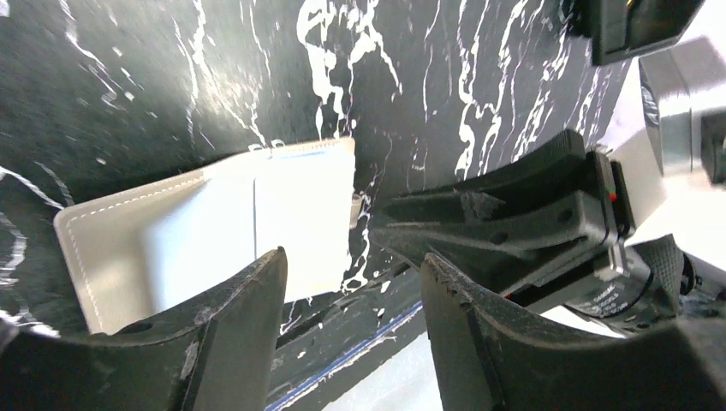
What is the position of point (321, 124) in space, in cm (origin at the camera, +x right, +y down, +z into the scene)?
(-2.0, -5.0, 21.7)

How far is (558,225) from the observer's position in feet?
0.54

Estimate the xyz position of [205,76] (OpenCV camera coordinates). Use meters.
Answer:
(-0.068, -0.059, 0.165)

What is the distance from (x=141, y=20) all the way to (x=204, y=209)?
8.7 centimetres

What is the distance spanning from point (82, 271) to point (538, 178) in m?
0.23

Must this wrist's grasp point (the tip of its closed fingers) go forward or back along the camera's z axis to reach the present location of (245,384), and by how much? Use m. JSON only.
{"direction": "back", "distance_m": 0.053}

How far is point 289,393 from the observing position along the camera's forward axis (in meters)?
0.32

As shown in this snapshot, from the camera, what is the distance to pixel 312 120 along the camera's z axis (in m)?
0.21

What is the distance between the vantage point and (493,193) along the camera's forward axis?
8.42 inches

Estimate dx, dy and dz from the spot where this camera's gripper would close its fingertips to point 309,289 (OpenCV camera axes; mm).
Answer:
(-31, 39, 113)

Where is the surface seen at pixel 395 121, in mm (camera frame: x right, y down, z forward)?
(27, -61, 257)

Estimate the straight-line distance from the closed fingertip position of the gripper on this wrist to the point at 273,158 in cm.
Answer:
8.4

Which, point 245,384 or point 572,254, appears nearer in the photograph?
point 245,384

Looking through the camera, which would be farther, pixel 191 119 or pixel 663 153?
pixel 191 119

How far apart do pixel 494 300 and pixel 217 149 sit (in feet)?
0.48

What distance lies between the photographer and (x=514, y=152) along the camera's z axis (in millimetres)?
398

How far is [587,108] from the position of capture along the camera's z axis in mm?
485

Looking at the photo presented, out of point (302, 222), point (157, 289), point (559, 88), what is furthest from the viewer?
point (559, 88)

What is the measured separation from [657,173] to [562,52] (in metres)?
0.27

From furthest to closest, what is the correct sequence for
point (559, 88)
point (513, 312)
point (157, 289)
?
1. point (559, 88)
2. point (157, 289)
3. point (513, 312)

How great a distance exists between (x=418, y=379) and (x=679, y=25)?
19.05 inches

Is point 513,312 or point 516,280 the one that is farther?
point 516,280

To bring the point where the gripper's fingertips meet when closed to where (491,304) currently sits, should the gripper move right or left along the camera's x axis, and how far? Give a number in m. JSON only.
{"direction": "right", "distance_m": 0.035}

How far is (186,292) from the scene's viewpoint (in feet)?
0.66

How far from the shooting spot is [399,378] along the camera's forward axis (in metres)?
0.46

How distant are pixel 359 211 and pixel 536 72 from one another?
0.23 metres

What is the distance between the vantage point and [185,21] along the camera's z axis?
151 mm
